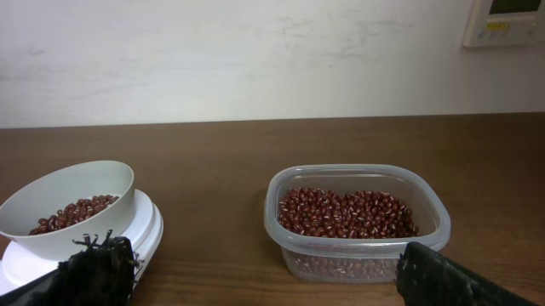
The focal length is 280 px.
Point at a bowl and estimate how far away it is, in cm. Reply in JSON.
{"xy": [324, 259], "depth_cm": 23.6}
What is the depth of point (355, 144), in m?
0.505
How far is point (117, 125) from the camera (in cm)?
64.9
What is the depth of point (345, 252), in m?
0.218
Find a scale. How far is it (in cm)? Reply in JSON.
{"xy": [25, 267], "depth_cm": 25.9}
